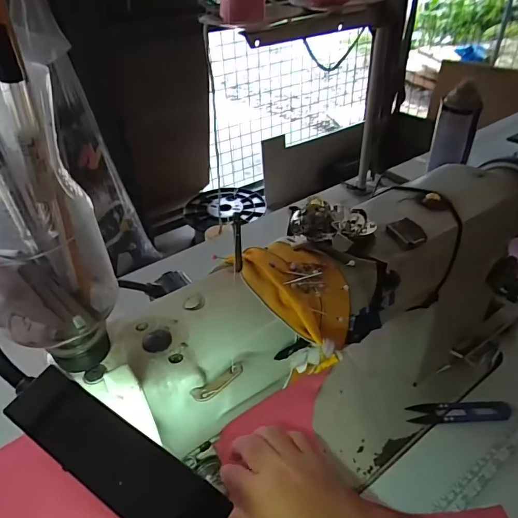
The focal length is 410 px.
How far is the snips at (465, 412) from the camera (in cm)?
42.9
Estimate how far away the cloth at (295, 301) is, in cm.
29.6
